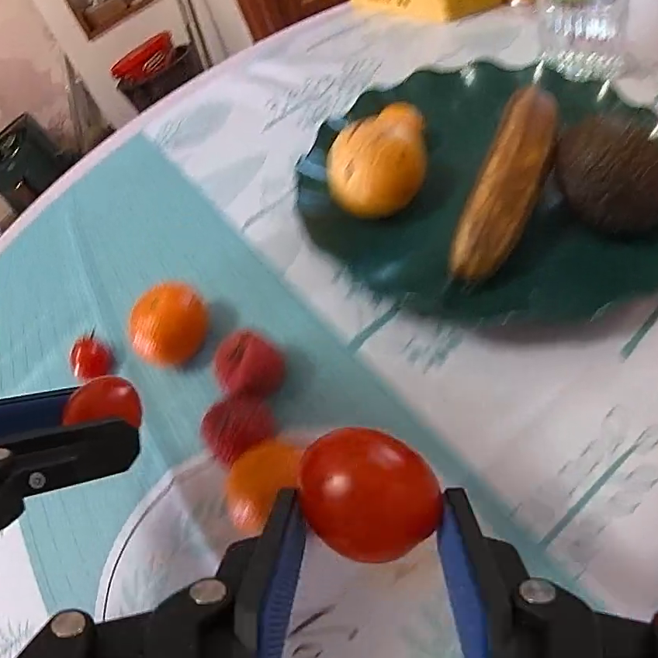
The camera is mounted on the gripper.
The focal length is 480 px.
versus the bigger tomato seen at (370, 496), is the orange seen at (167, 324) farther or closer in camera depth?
Farther.
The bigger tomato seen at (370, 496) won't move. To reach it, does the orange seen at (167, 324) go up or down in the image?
Down.
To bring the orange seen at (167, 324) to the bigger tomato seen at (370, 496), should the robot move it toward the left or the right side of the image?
Right.
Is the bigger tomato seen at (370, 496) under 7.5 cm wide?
Yes.
